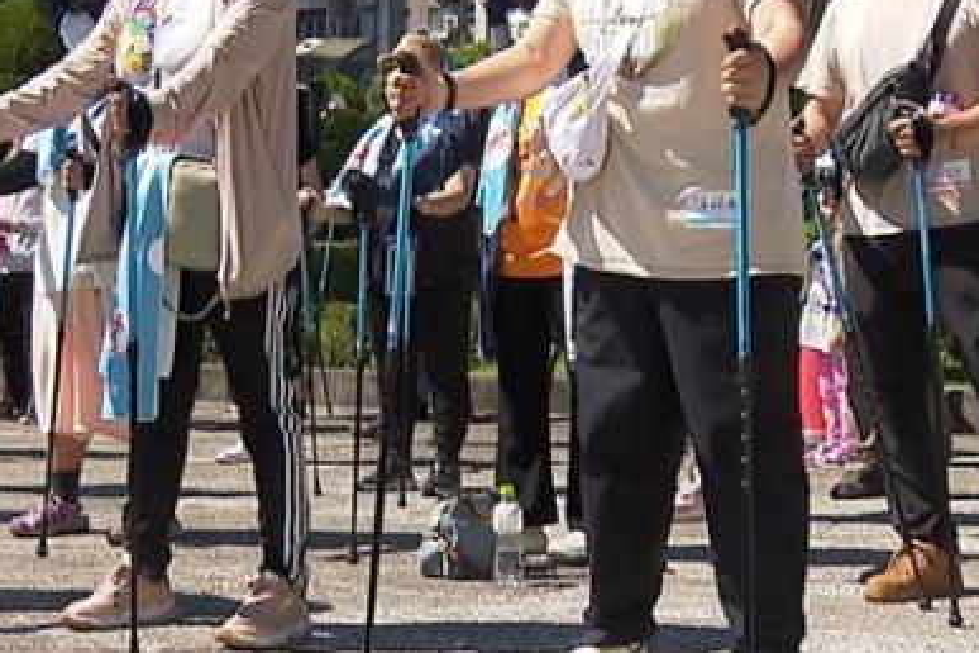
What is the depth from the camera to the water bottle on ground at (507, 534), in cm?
663.3
